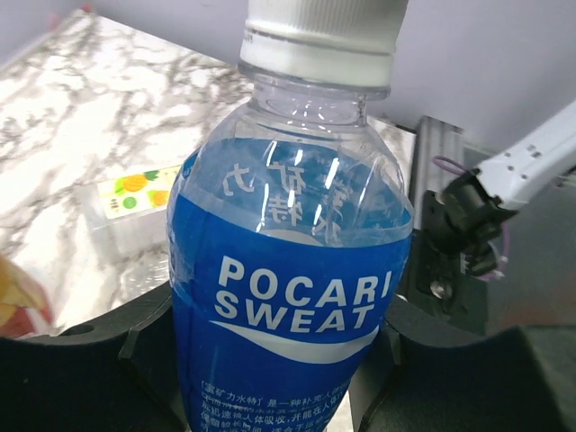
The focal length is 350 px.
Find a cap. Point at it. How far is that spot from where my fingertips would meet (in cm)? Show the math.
Where the fingertips would meet: pixel (274, 265), depth ≈ 14.9 cm
Cap: pixel (325, 40), depth ≈ 6.7 cm
Ahead = object depth - fingertip depth = 6.7 - 14.9 = -8.2 cm
Right of the fingertips ≈ 1.3 cm
Down from the fingertips ≈ -5.3 cm
Distance = sqrt(ahead^2 + right^2 + down^2) = sqrt((-8.2)^2 + 1.3^2 + (-5.3)^2) = 9.8 cm
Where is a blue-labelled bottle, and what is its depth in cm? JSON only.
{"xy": [291, 211], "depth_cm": 6.7}
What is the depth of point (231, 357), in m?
0.077
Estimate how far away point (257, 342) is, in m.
0.074
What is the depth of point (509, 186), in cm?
42.0
